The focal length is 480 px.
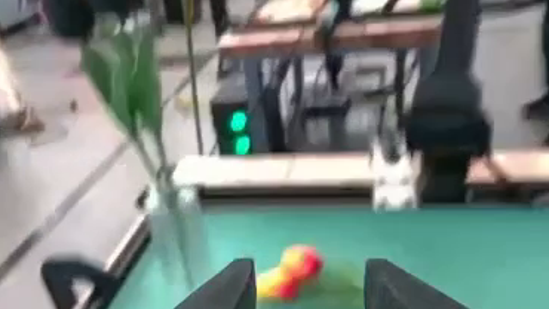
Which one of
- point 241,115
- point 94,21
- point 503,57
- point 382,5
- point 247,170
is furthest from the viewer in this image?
point 503,57

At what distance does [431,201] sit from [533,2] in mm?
1267

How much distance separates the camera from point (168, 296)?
50.9 cm

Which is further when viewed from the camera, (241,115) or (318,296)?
(241,115)

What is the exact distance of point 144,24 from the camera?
14.56 inches

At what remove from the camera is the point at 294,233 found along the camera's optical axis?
576mm

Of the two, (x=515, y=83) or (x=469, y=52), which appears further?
(x=515, y=83)

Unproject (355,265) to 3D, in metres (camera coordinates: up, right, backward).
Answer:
(-0.120, 0.087, -0.510)

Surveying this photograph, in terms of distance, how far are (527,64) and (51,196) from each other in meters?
3.159

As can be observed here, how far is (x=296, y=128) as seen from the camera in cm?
260.9

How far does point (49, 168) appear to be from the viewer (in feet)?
9.790

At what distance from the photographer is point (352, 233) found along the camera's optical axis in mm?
561

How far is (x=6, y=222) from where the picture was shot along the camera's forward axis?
8.071 ft

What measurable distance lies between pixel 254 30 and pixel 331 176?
3.610 feet

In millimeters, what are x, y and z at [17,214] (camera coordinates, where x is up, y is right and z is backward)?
(-320, -1368, -2512)

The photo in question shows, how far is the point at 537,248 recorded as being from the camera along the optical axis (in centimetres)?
49.7

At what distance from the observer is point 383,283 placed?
8.9 centimetres

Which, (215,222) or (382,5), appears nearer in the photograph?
(215,222)

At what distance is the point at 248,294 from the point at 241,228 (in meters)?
0.519

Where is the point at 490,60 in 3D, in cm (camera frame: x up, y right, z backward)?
(66.6, 154.2, -350.2)

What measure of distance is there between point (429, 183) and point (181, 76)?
383.9 centimetres

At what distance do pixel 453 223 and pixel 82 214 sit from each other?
88.03 inches

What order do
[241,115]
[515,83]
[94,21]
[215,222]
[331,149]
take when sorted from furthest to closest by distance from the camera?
[515,83] > [331,149] > [241,115] > [215,222] > [94,21]
